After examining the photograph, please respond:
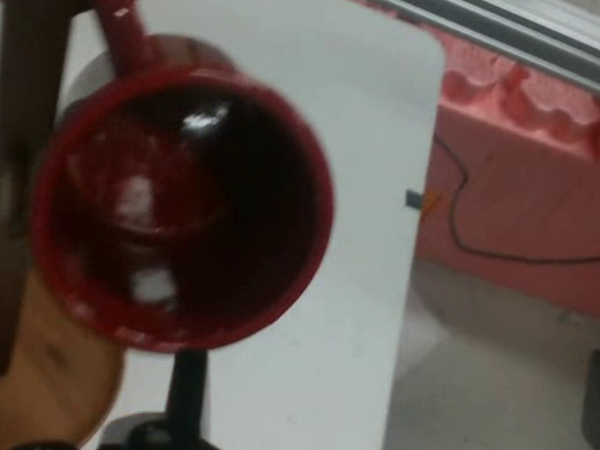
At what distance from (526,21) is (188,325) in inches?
31.11

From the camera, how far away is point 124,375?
0.50 m

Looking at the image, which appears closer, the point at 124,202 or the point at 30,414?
the point at 124,202

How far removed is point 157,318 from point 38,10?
115 millimetres

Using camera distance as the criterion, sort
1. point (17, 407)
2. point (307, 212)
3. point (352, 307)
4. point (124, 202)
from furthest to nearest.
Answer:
point (352, 307), point (17, 407), point (124, 202), point (307, 212)

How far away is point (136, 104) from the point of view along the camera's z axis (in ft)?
1.12

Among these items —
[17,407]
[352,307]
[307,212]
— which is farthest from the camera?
[352,307]

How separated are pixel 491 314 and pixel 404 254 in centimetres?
81.1

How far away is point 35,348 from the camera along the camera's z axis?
485mm

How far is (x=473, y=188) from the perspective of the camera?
125.3cm

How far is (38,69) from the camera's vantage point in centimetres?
28.8

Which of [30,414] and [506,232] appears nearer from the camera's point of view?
[30,414]

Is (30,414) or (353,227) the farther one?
(353,227)

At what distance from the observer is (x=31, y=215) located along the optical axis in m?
0.27

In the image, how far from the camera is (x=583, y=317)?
145.9 centimetres

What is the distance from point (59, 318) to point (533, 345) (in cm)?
103.9

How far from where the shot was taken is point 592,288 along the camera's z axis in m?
1.39

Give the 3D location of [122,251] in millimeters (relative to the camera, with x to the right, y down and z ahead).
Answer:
(-73, 11, 345)

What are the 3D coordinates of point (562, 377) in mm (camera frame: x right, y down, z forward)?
(413, 241, 1375)

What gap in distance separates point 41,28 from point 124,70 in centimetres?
3.3

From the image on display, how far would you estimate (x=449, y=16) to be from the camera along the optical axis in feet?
3.25

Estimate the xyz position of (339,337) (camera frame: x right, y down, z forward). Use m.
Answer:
(0.027, 0.075, 0.572)

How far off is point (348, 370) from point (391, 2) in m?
0.56
